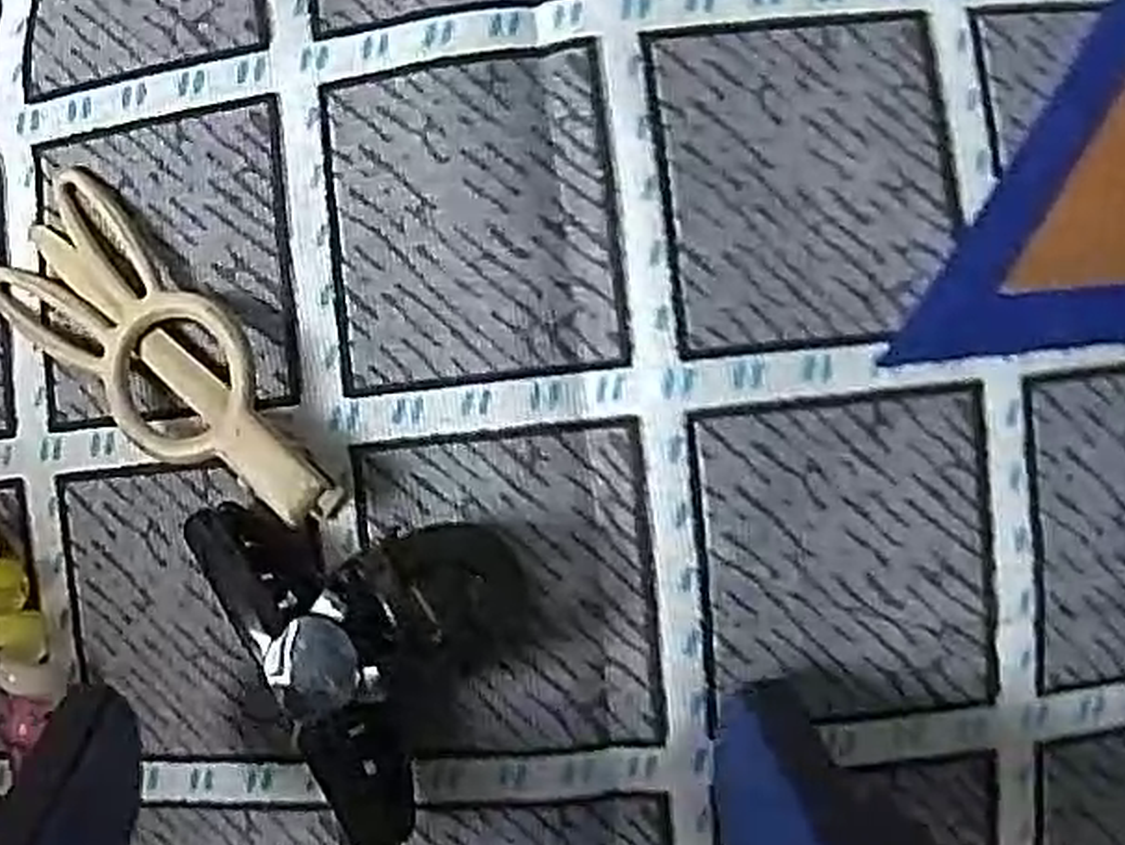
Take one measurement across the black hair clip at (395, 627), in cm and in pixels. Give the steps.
Actual size ≈ 3.2 cm
Endpoints: (269, 694), (518, 563)
Size in the image = √((518 − 269)² + (694 − 563)²) = 281 px
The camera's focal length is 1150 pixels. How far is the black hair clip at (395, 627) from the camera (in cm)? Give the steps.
Depth = focal length × actual size ÷ size in the image = 1150 × 3.2 ÷ 281 = 13.1 cm
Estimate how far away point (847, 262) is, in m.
0.120
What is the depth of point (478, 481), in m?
0.130
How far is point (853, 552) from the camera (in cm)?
12.0
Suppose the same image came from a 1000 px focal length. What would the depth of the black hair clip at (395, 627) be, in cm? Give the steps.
Depth = focal length × actual size ÷ size in the image = 1000 × 3.2 ÷ 281 = 11.4 cm
